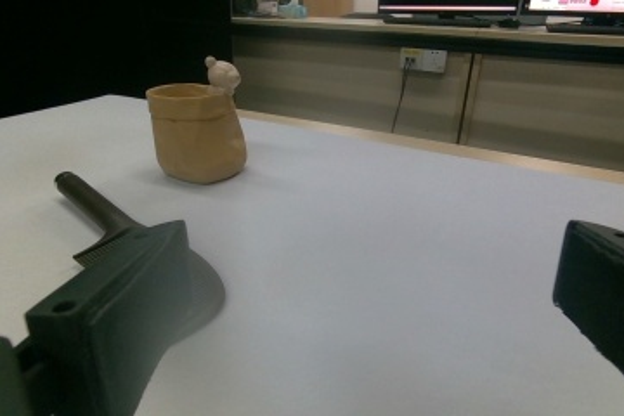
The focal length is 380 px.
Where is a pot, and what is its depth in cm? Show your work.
Pixel: (198, 132)
Opposite edges: (153, 129), (237, 115)
Apparent size = √((237 − 153)² + (129 − 115)²) = 85 px
Physical size ≈ 7.4 cm
Depth = focal length × physical size ÷ apparent size = 380 × 7.4 ÷ 85 = 33.1 cm
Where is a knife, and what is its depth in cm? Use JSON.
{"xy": [110, 222], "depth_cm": 26.1}
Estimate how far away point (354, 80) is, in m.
1.568
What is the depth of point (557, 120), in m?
1.312
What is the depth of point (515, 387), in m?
0.168
